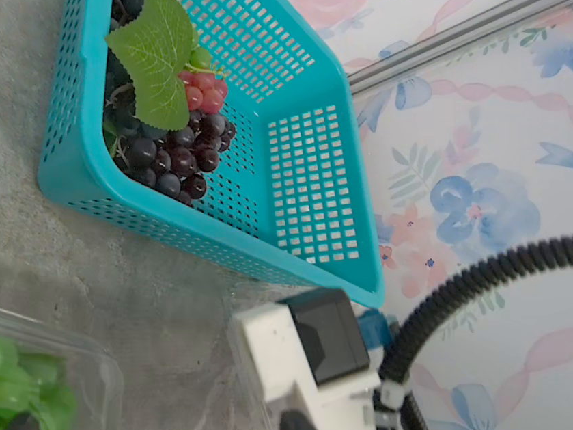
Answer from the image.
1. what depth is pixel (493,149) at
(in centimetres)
Estimated at 81.9 centimetres.
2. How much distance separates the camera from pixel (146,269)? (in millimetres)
347 millimetres.
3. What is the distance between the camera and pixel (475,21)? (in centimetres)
83.3 centimetres from the camera.
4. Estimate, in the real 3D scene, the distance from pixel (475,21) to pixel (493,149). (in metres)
My estimate is 0.200 metres.
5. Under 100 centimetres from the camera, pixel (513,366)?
Yes
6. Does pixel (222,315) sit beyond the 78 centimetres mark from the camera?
No
